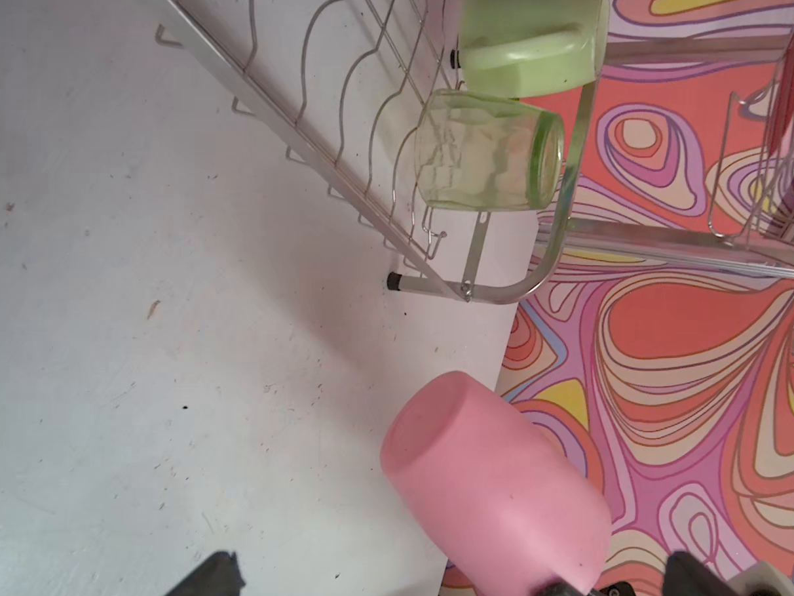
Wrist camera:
Turn this picture through a half turn: is the pale-green mug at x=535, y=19 then on the right or left of it?
left
If a grayscale depth render shows close things white and distant things black, which would be whiter, the pale-green mug or the pink tumbler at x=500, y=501?
the pink tumbler
Suppose the picture were reflected as in a mirror. Where would the pale-green mug sit relative to the gripper, left or right?
left
